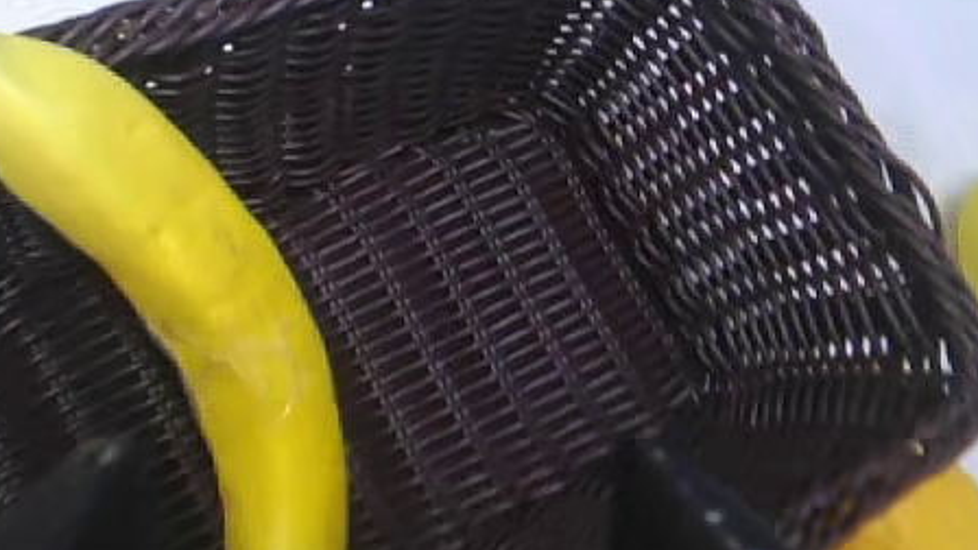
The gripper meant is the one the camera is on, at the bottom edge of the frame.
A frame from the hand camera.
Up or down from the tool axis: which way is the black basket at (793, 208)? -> Down.
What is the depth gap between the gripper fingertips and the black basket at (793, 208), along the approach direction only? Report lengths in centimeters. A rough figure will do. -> 18 cm.
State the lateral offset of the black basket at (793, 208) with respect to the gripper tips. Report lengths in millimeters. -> Right 118 mm.
